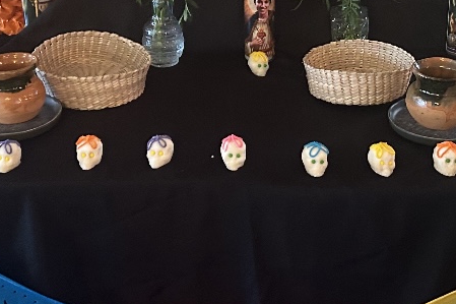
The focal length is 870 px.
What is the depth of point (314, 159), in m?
1.236
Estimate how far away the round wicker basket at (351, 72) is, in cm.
142.5
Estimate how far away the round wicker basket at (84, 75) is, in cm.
148.2
